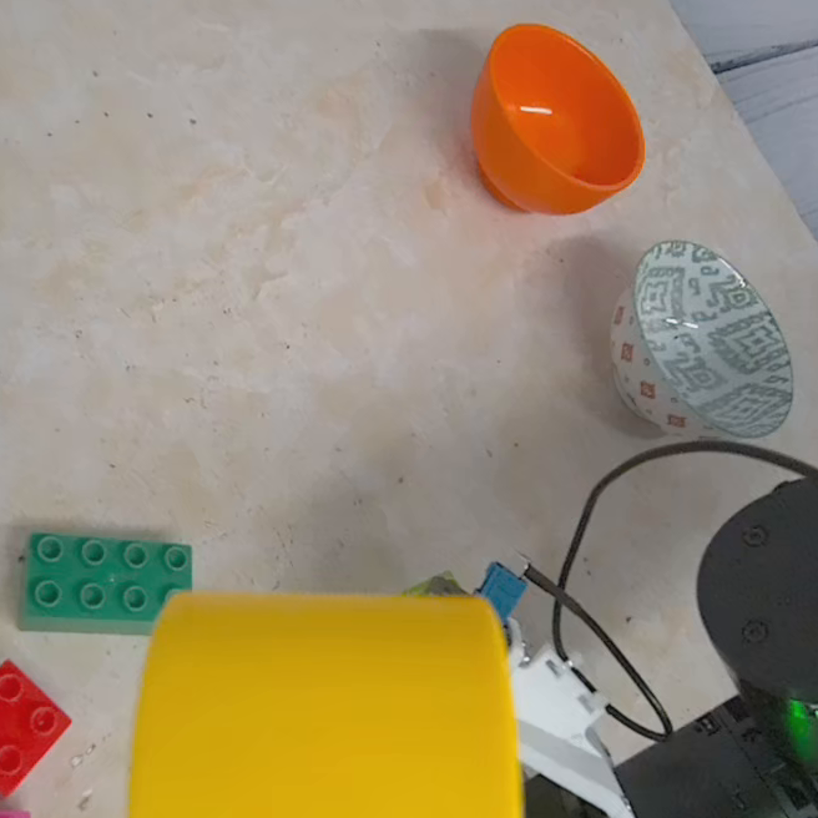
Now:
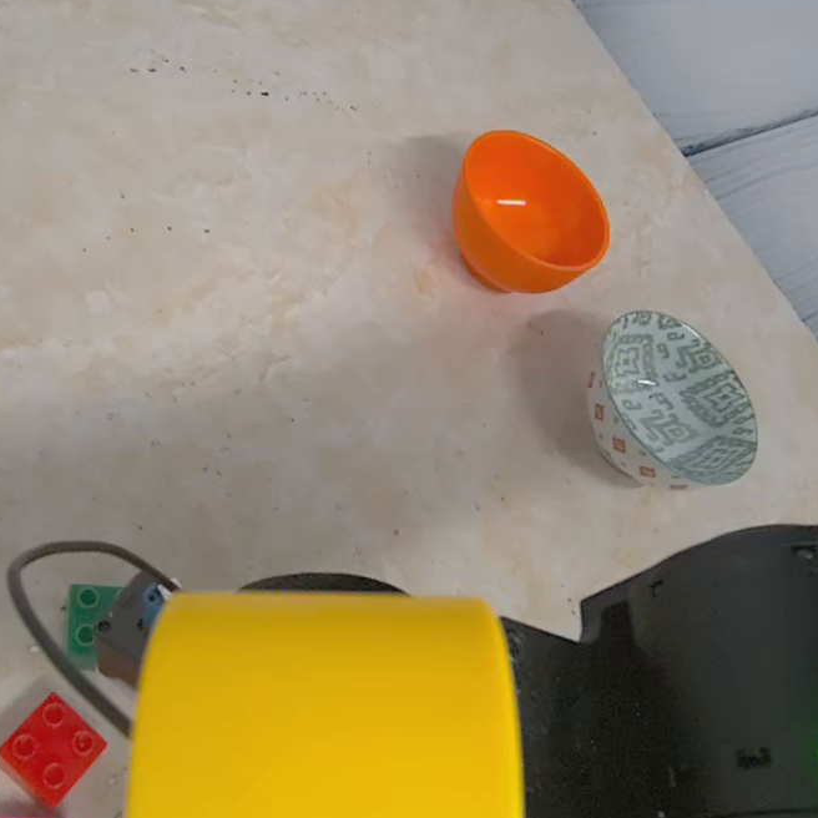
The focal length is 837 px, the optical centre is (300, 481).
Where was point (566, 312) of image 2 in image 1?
[588, 238]
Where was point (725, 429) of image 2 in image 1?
[756, 376]
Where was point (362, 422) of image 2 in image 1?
[365, 352]
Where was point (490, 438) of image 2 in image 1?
[505, 376]
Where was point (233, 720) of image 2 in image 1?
moved
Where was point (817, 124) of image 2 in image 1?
out of view
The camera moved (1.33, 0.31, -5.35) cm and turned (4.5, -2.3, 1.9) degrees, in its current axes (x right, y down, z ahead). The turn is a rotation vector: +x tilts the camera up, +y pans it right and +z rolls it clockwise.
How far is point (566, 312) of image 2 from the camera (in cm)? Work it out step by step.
Match in image 1: (588, 238)
Lens distortion: small, but non-square pixels can throw off triangulation
Depth by eye: about 58.5 cm
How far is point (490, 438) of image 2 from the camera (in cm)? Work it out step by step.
Match in image 1: (505, 376)
Lens distortion: small
Corrected for the turn = (505, 376) rotated by (-4.5, 2.3, -1.9) degrees = (537, 434)
Disparity in x = 537 - 490 = 47 px
Pixels from centre = 537 - 300 = 237 px
Depth = (focal length * move right - pixels from centre * move ahead) / disparity = (837 * 1.33 - 237 * (-5.35)) / 47 = (1113.21 - (-1267.95)) / 47 = 2381.16 / 47 = 50.7 cm
